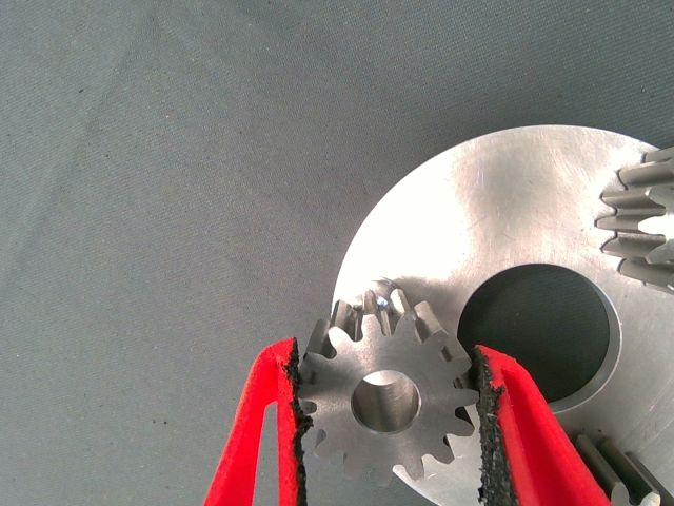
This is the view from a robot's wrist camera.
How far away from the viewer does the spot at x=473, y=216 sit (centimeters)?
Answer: 13.0
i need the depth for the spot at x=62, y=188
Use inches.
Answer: 6.3
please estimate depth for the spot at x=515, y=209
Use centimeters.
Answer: 12.7
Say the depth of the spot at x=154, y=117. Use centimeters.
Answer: 15.0
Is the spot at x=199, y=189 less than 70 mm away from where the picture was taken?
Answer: Nope
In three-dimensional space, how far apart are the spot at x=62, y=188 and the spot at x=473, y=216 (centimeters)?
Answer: 15.5
